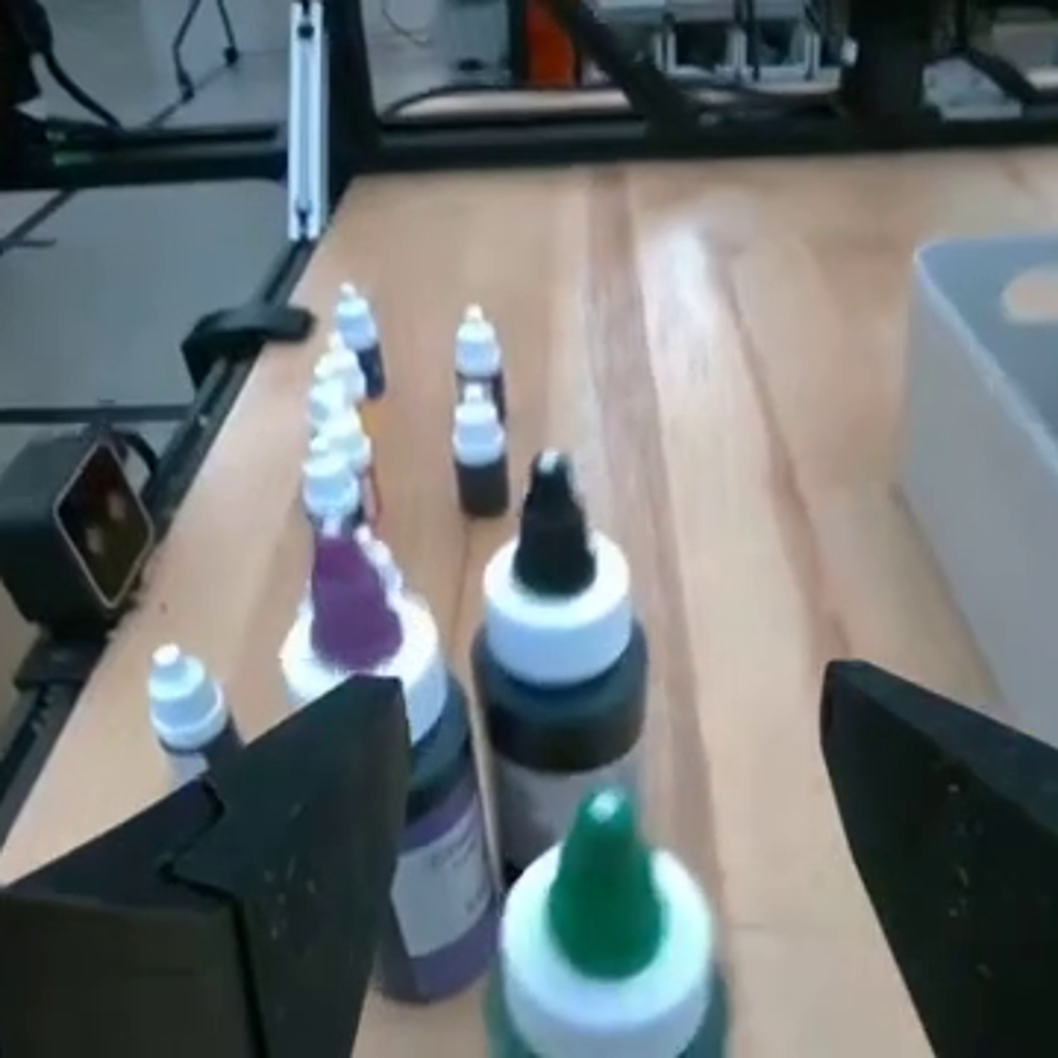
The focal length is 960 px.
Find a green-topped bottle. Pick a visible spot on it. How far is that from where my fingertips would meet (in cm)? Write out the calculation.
Where the fingertips would meet: at (620, 697), depth ≈ 10.9 cm
Green-topped bottle: at (603, 988), depth ≈ 11.6 cm
Forward = object depth − fingertip depth = 11.6 − 10.9 = 0.7 cm
Right of the fingertips ≈ -0.1 cm
Down from the fingertips ≈ 3.7 cm
Total distance = √(forward² + right² + down²) = √(0.7² + (-0.1)² + 3.7²) = 3.8 cm
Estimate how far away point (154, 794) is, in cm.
26.0
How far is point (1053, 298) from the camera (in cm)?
45.7
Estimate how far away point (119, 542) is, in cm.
31.0
